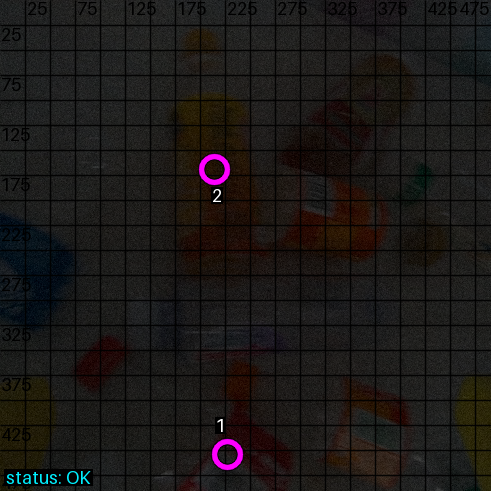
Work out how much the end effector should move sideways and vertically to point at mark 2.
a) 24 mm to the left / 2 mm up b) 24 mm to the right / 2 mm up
a
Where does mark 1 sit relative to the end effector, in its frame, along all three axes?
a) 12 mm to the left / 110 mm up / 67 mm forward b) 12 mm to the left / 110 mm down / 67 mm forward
b
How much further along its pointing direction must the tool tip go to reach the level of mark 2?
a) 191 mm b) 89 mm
a
